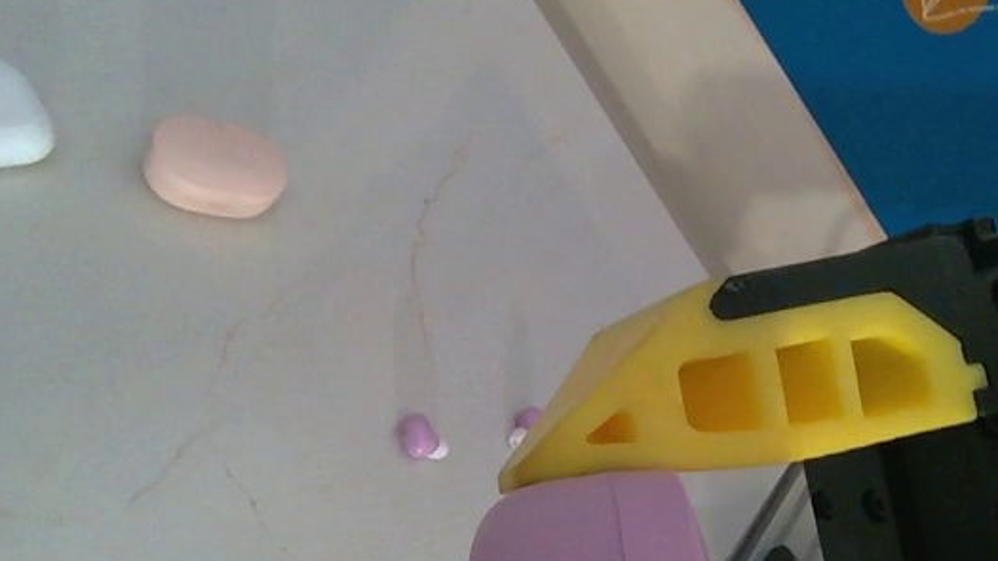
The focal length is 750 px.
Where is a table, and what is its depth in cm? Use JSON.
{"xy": [211, 455], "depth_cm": 30.2}
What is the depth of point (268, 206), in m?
0.373
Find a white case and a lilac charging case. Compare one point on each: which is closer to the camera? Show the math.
White case: pixel (2, 116), depth ≈ 28.2 cm
Lilac charging case: pixel (592, 550), depth ≈ 7.4 cm
Depths: 7.4 < 28.2
Closer to the camera: lilac charging case
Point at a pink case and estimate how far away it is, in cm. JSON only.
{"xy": [215, 168], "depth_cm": 33.2}
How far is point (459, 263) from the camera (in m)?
0.449
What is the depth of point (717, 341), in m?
0.099
